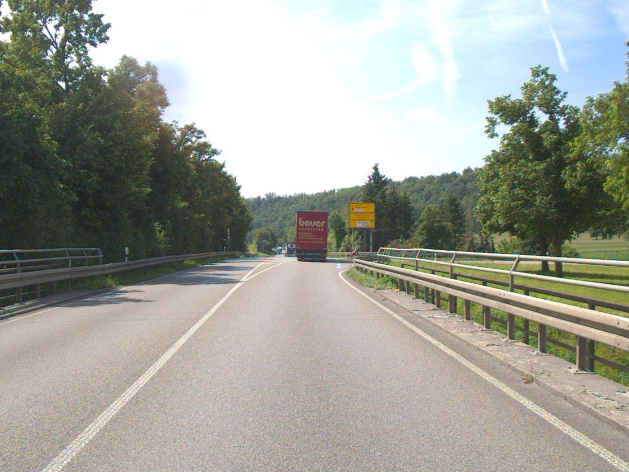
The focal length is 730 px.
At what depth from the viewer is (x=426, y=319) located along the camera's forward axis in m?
14.6

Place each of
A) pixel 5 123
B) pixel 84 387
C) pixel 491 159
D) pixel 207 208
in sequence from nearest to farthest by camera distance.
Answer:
pixel 84 387 < pixel 5 123 < pixel 491 159 < pixel 207 208

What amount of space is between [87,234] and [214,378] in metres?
23.4

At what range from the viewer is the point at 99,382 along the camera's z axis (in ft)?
25.9

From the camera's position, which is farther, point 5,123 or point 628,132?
point 628,132

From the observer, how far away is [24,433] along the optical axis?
5.80m

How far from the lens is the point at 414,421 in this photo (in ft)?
20.7

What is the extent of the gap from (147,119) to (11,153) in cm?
1325

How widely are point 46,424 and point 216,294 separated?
15.0 metres

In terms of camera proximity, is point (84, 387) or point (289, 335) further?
point (289, 335)

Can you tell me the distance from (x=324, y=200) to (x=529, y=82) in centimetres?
1937

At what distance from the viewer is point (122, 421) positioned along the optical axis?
6155mm

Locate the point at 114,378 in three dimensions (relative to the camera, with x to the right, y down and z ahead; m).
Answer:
(-2.25, 1.52, 8.14)

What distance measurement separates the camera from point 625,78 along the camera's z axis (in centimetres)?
3301

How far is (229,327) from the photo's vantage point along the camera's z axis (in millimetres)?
13019

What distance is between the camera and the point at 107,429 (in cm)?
586

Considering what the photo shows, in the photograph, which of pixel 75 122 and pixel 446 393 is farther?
pixel 75 122

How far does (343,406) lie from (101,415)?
2.22 metres

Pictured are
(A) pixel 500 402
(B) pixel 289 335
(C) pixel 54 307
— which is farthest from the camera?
(C) pixel 54 307

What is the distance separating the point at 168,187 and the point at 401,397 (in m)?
39.2

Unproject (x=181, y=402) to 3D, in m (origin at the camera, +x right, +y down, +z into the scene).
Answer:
(-1.26, 1.50, 6.87)

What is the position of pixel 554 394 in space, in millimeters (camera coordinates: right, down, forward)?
(2441, 1543, 7492)

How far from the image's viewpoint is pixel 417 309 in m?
16.2
